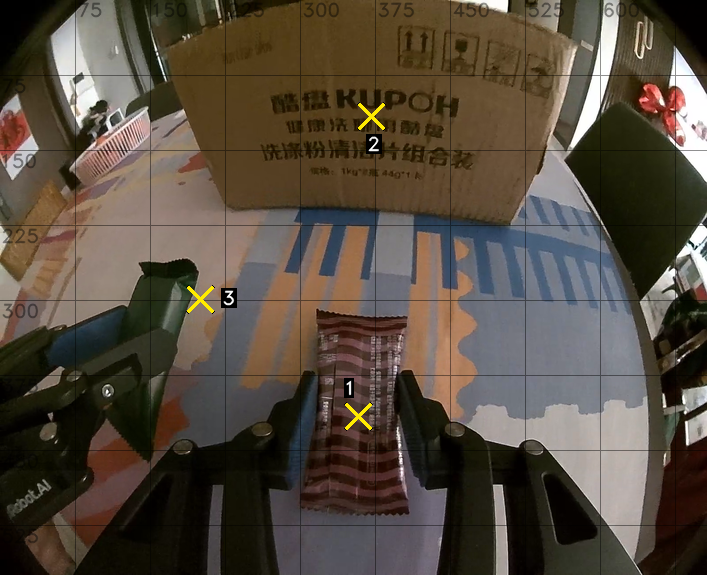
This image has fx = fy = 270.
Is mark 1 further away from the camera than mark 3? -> no
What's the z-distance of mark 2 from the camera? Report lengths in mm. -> around 122 mm
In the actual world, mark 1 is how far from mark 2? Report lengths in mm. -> around 151 mm
